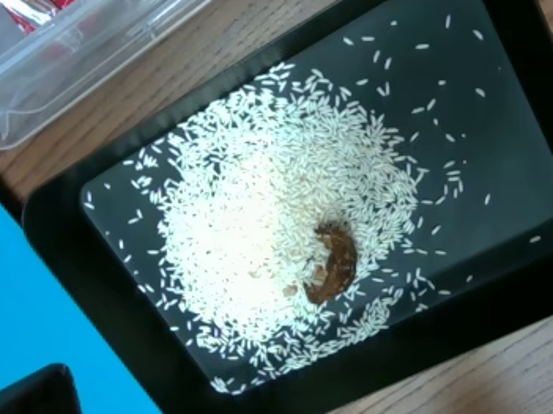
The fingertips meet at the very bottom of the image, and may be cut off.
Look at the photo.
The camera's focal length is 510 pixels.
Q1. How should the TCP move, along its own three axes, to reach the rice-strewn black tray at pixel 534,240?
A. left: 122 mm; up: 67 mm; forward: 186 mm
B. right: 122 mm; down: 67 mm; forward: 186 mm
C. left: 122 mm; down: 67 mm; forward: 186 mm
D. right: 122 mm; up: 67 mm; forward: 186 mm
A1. B. right: 122 mm; down: 67 mm; forward: 186 mm

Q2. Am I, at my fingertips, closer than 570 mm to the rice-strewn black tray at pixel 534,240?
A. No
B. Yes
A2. B. Yes

